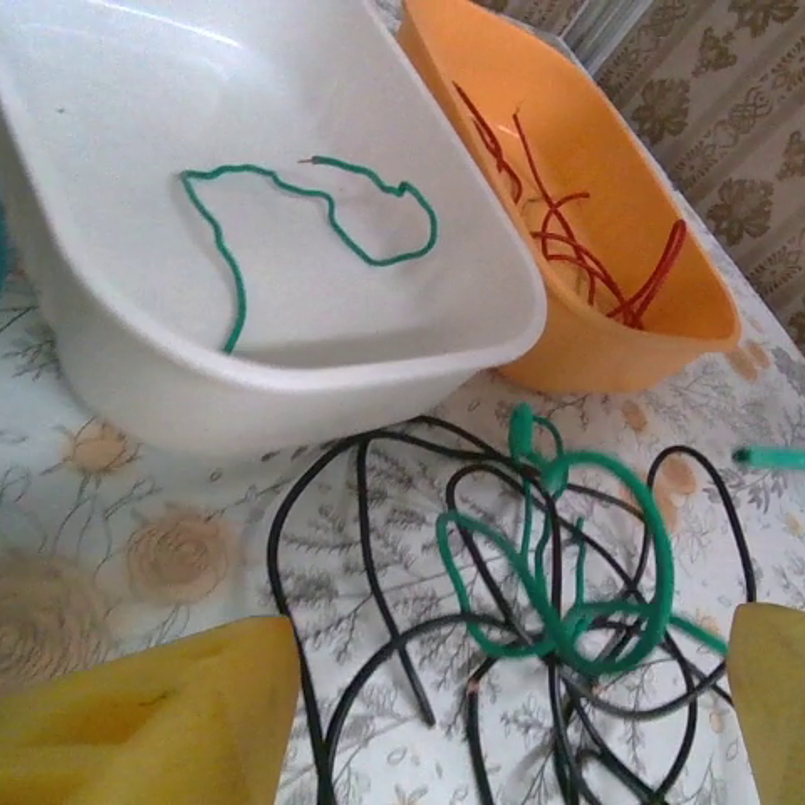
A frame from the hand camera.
the orange bin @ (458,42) side relative to gripper (left/right):
Left.
lateral and vertical fingertip move to the white tub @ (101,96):
Left: 0.159 m, up: 0.070 m.
fingers to the orange bin forward along the gripper's pointing direction:
0.375 m.
the white tub offset from the fingertips along pointing direction:
0.210 m.
